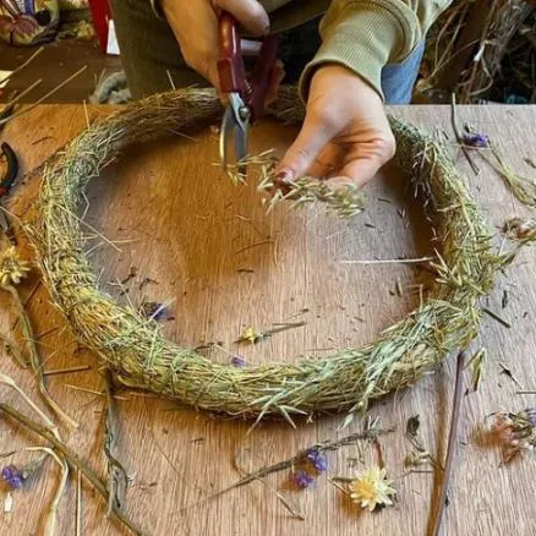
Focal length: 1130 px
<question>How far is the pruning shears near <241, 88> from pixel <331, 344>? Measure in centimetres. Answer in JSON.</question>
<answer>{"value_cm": 28.9}</answer>
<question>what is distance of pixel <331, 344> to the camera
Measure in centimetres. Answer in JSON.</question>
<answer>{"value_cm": 116.6}</answer>
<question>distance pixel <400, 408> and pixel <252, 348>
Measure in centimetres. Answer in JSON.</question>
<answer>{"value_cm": 16.4}</answer>
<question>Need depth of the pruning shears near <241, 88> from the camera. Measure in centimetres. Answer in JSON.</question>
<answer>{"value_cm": 120.6}</answer>
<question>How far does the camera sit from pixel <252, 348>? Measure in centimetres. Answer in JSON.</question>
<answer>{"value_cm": 116.3}</answer>
